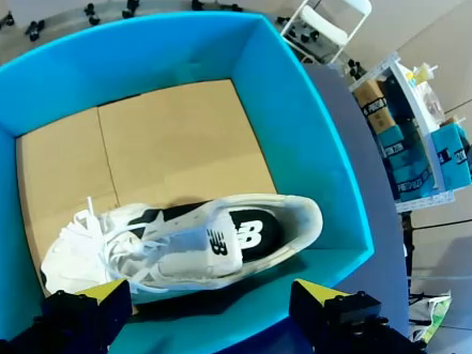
Would the tongue at [204, 250] make it through a 2.9 cm-wide passage?
(A) No (B) Yes
A
From this vantage point, how far off is the black insole at [259, 231]?
(A) 36.5 cm (B) 25.1 cm
B
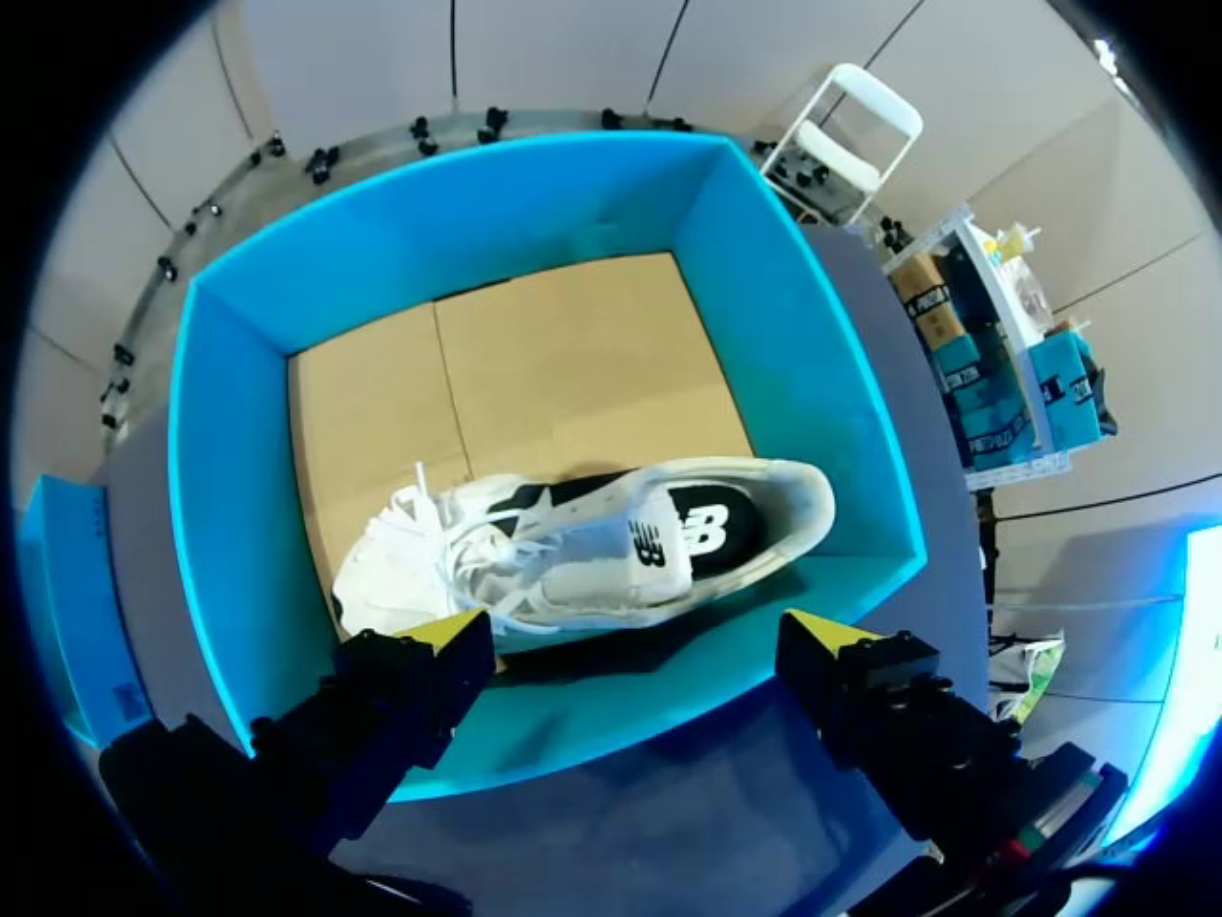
From this vantage point, how far off is the shoe at [579, 558]?
(A) 18.0 cm (B) 6.3 cm (C) 30.3 cm (D) 10.6 cm
A
